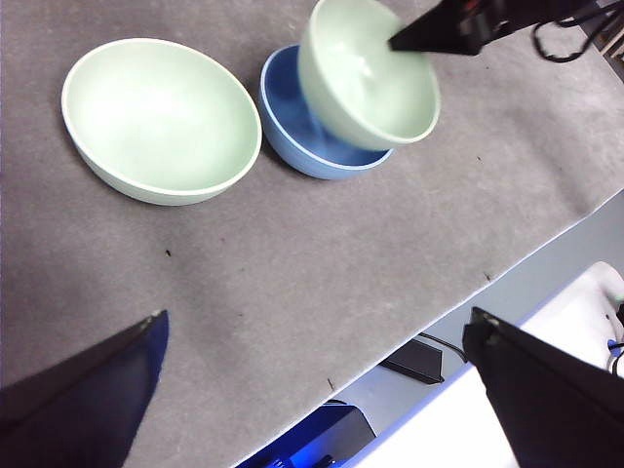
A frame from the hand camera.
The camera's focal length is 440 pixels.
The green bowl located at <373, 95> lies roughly 35.4 cm from the fingertips.
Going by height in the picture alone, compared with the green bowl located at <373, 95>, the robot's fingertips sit lower.
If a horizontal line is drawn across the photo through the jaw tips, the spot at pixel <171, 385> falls below it.
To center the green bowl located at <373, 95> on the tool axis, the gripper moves 5.4 cm right and 4.8 cm up.
